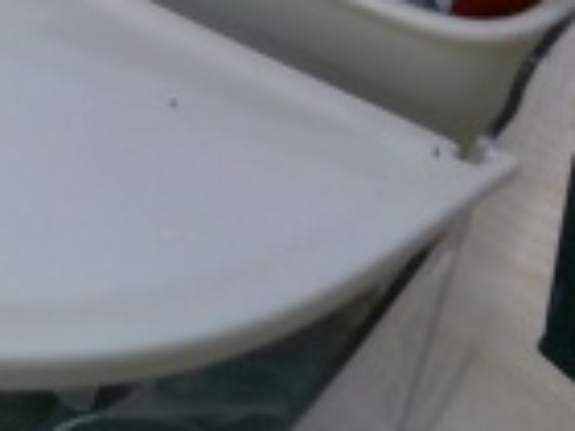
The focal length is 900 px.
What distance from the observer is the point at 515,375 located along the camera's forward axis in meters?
0.24

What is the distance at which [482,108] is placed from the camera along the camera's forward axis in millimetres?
119

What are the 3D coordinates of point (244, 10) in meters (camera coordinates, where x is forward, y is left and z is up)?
(0.123, 0.006, 0.028)

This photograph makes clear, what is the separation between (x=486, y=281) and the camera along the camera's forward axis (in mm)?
251

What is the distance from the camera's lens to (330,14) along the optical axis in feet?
0.40

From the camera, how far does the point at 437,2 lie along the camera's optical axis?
0.12 metres

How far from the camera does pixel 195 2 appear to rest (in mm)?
131

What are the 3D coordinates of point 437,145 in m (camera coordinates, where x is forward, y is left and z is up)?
(0.111, -0.017, 0.009)

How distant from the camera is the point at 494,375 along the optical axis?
9.27 inches

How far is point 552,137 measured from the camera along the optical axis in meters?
0.28

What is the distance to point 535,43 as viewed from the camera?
0.11 metres
